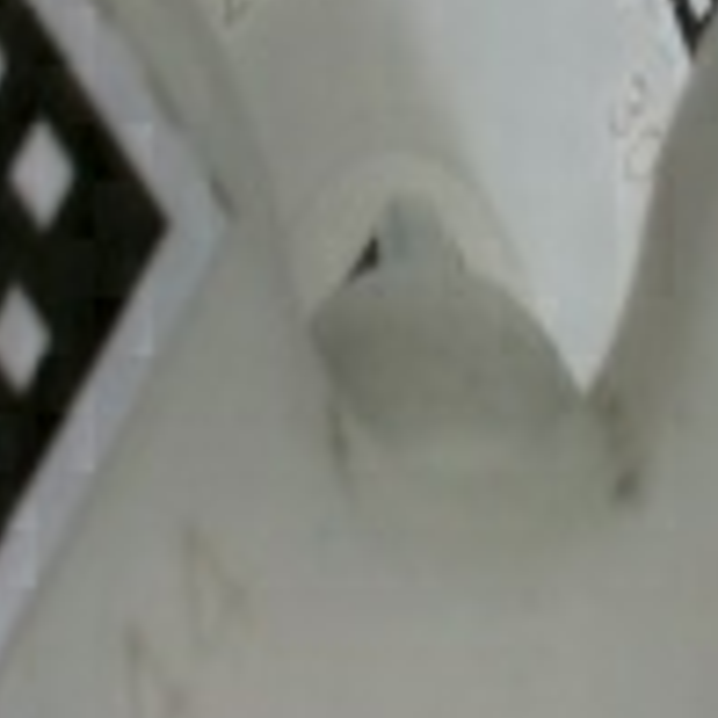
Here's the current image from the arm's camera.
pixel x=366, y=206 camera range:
14.0 cm
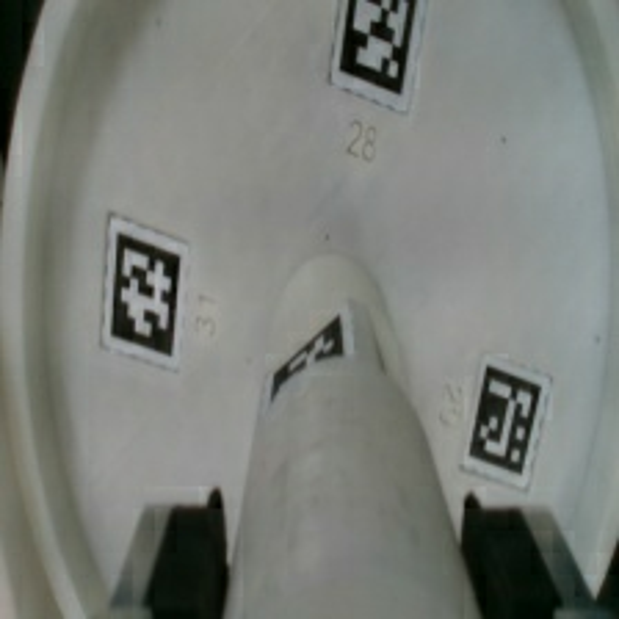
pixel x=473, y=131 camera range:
13.9 cm
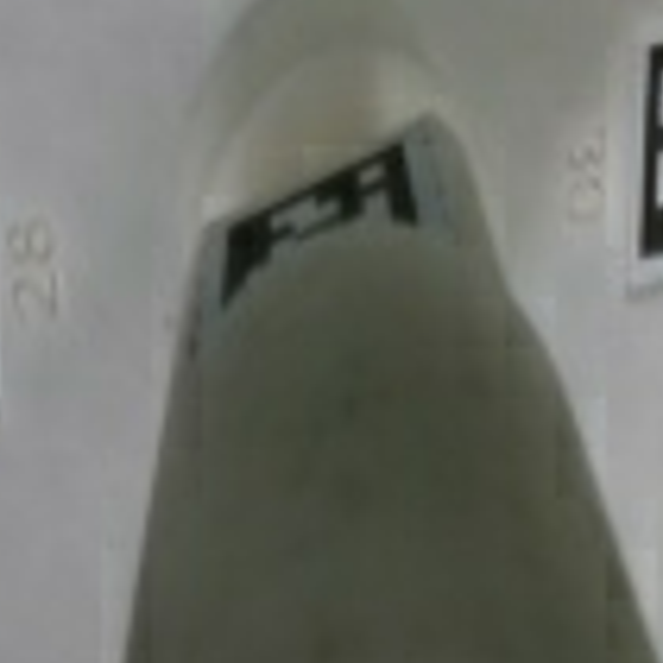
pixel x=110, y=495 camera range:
15.4 cm
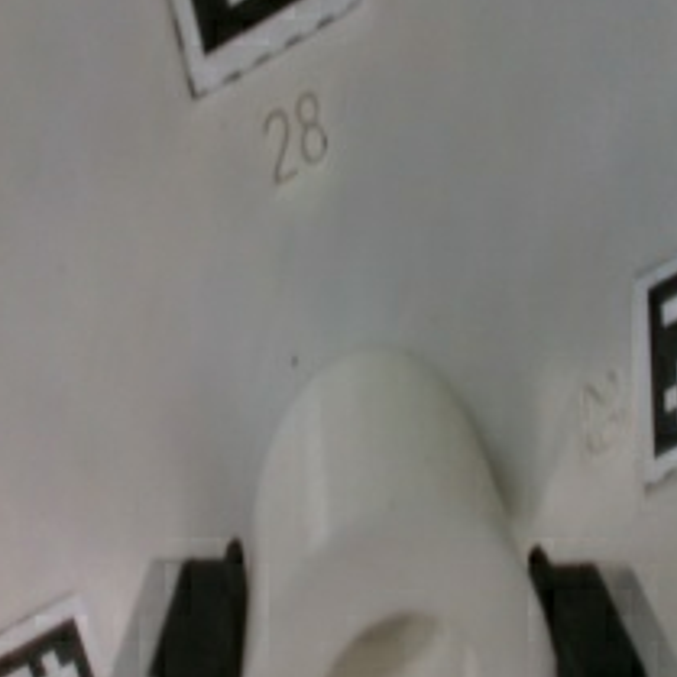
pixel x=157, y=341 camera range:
8.5 cm
